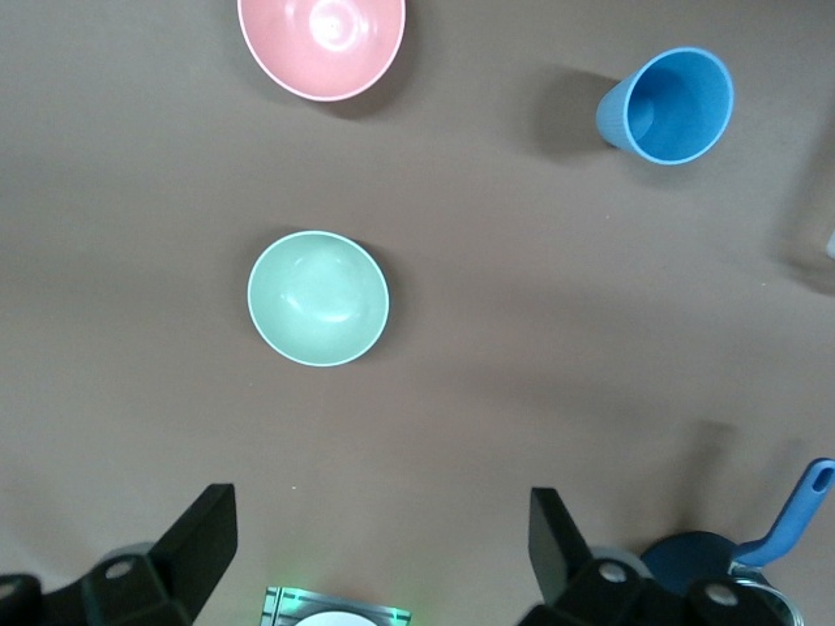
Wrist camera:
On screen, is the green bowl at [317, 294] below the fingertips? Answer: no
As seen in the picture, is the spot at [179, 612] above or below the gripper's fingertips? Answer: below
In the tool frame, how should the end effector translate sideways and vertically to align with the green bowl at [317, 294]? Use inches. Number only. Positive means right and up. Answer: (-3.7, 1.5)
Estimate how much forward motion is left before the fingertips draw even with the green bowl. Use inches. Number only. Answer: 14.8
